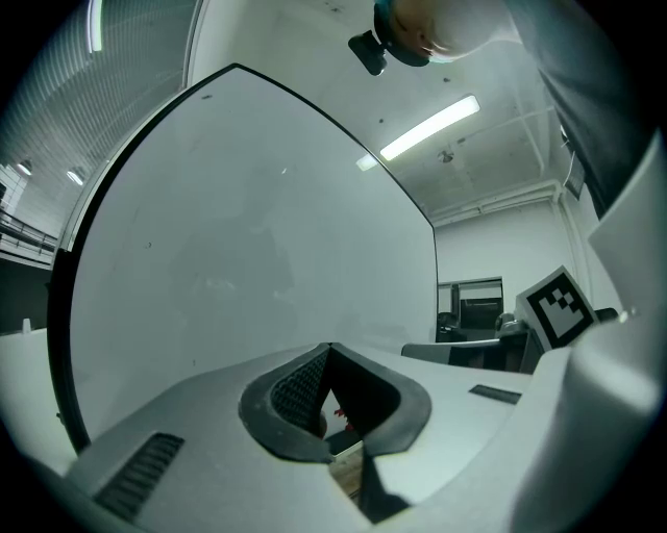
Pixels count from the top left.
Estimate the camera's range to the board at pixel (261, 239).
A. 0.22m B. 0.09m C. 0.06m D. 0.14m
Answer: A.
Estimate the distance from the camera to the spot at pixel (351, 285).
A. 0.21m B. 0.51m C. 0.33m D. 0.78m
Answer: C.
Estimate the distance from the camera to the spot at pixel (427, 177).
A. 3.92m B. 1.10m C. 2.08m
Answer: C.
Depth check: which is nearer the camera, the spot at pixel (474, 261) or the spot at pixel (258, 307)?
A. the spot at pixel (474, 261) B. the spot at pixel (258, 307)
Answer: B.
